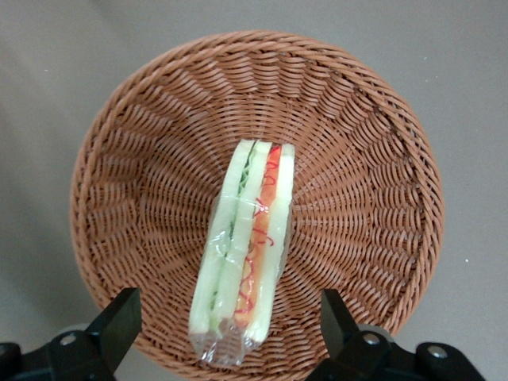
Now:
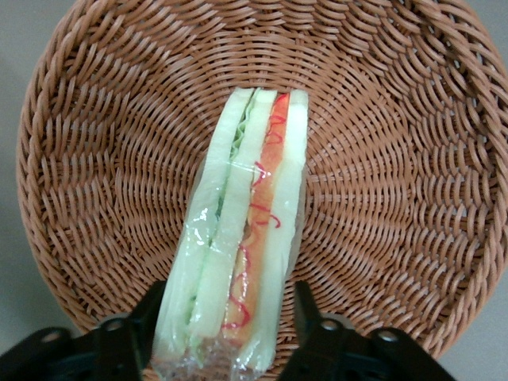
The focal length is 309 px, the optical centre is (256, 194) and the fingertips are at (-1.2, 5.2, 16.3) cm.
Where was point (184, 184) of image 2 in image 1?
[197, 208]
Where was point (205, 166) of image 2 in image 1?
[220, 200]
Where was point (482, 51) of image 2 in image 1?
[414, 129]
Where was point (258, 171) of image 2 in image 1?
[258, 205]
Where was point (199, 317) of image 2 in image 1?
[220, 305]
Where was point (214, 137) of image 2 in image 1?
[226, 178]
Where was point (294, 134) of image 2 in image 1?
[284, 178]
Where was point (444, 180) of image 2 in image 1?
[392, 212]
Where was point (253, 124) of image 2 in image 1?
[254, 168]
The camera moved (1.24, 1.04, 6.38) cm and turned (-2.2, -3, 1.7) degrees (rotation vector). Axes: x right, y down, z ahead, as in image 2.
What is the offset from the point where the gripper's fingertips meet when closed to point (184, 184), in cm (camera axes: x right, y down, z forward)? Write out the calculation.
Match in image 1: (197, 208)
Lens distortion: small
Without the rotation = (197, 208) rotated by (2.2, 3, -1.7) degrees = (214, 198)
Parallax in x = 214 − 184 = 30 px
Pixels from centre = 214 − 256 = -42 px
Depth = (focal length × move right − pixels from centre × move ahead) / parallax = (309 × 1.24 − (-42) × 6.38) / 30 = (383.16 − (-267.96)) / 30 = 651.12 / 30 = 21.7 cm
Right of the camera = (x − centre x) × depth / focal length = (184 − 256) × 21.7 / 309 = -5.1 cm
Down from the camera = (y − centre y) × depth / focal length = (184 − 194) × 21.7 / 309 = -0.7 cm
From the fingertips = (right, down, depth) − fingertips = (-5.1, -0.7, 21.7) − (-1.2, 5.2, 16.3) = (-3.9, -5.9, 5.4) cm
Between the fingers? no
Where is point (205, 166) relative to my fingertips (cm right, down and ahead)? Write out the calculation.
Match in image 1: (220, 200)
Lens distortion: small
Without the rotation = (220, 200) rotated by (2.2, 3, -1.7) degrees = (236, 189)
Parallax in x = 236 − 205 = 31 px
Pixels from centre = 236 − 256 = -20 px
Depth = (focal length × move right − pixels from centre × move ahead) / parallax = (309 × 1.24 − (-20) × 6.38) / 31 = (383.16 − (-127.6)) / 31 = 510.76 / 31 = 16.5 cm
Right of the camera = (x − centre x) × depth / focal length = (205 − 256) × 16.5 / 309 = -2.7 cm
Down from the camera = (y − centre y) × depth / focal length = (166 − 194) × 16.5 / 309 = -1.5 cm
From the fingertips = (right, down, depth) − fingertips = (-2.7, -1.5, 16.5) − (-1.2, 5.2, 16.3) = (-1.5, -6.7, 0.2) cm
Between the fingers? no
